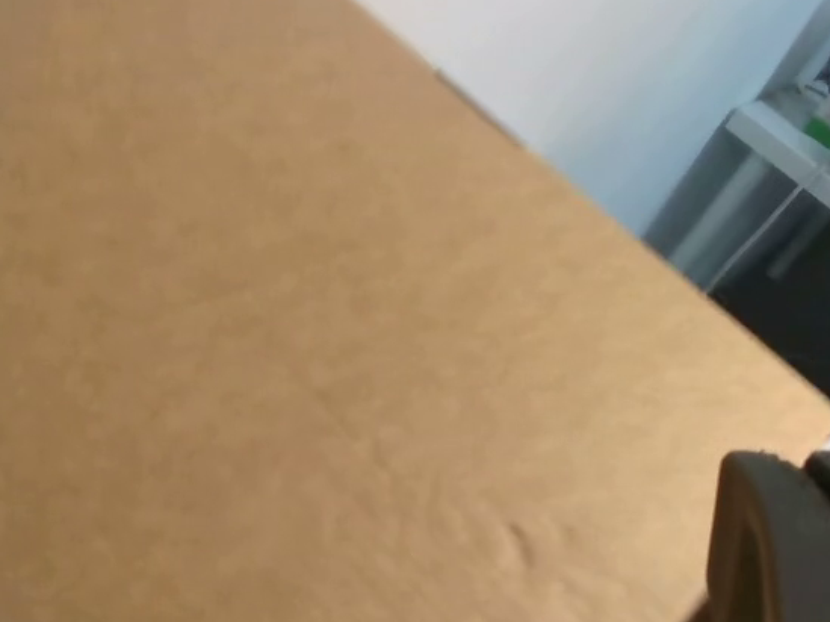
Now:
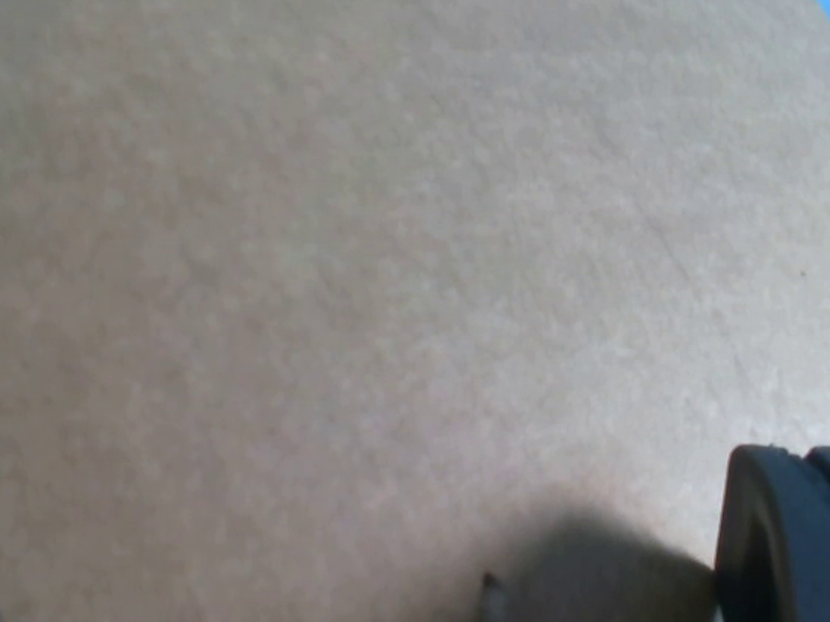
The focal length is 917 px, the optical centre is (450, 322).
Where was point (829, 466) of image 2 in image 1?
on the gripper
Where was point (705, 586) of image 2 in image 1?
on the gripper
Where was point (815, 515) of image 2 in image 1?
on the gripper
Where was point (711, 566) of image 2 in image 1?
on the gripper
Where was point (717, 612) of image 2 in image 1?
on the gripper
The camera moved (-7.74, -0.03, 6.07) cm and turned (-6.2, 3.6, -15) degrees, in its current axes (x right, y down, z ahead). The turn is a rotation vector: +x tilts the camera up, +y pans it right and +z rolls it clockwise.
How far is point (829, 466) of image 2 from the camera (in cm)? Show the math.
Match in image 1: it moves with the camera, so can't triangulate
Depth by eye ≈ 10.6 cm
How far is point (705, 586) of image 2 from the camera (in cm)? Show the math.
Match in image 1: it moves with the camera, so can't triangulate
Depth by eye ≈ 11.3 cm
